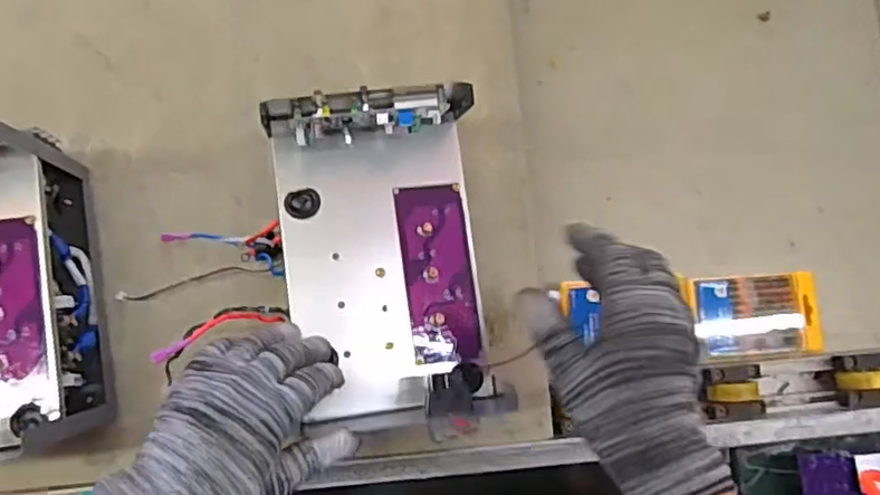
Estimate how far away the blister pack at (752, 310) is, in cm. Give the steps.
Opposite edges: (693, 317), (818, 309)
Real size ~ 13.4 cm
Size in the image = sqrt((818 - 693)**2 + (317 - 309)**2) = 125 px
Focal length ~ 690 px
Depth = focal length * real size / size in the image = 690 * 13.4 / 125 = 74.0 cm
